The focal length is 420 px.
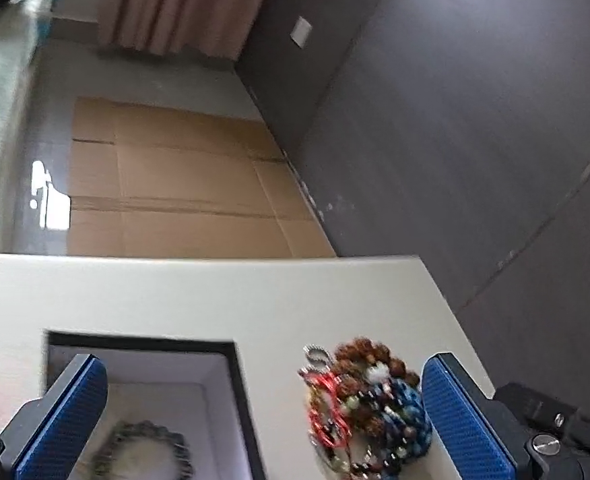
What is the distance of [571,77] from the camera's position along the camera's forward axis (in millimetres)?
574

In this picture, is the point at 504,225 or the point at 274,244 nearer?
the point at 504,225

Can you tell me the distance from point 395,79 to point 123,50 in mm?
1125

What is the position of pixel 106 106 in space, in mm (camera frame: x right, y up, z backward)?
(-582, 419, -1146)

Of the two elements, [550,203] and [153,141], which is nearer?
[550,203]

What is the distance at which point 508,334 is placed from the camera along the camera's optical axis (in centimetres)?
68.8

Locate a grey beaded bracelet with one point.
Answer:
(143, 473)

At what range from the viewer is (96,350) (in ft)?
0.624

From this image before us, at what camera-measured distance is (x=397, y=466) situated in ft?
0.834

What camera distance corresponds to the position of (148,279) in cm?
28.8

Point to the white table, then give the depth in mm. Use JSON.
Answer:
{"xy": [192, 298], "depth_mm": 296}

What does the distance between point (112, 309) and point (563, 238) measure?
0.682m

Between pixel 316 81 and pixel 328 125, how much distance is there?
164mm

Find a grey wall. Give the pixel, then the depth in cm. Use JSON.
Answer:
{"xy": [529, 75], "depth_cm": 64.8}

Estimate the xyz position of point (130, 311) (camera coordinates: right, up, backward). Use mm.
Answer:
(-111, -49, -263)

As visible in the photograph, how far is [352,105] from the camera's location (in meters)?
1.075

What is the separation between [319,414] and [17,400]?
19.7 cm

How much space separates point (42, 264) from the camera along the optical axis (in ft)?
0.824

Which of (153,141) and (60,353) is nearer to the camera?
(60,353)

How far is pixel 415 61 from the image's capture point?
88.5 centimetres
